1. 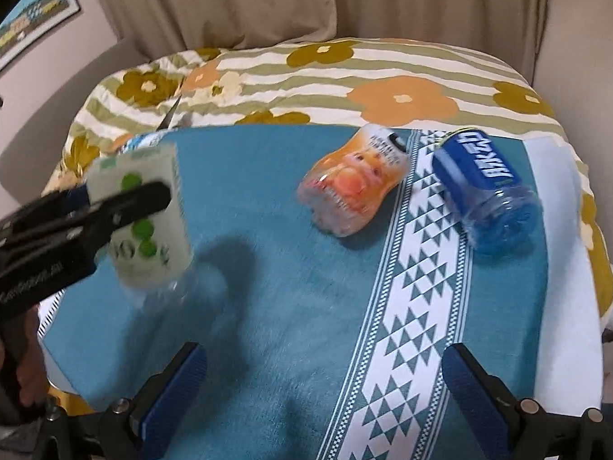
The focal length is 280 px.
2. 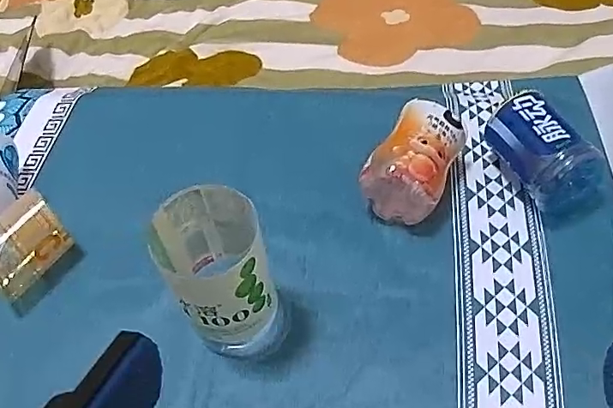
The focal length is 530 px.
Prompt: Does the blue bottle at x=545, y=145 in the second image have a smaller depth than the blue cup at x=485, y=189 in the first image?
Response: no

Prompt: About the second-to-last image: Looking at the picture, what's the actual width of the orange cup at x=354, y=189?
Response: 5.4 cm

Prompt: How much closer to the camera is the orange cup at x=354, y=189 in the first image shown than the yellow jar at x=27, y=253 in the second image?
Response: 15.4 cm

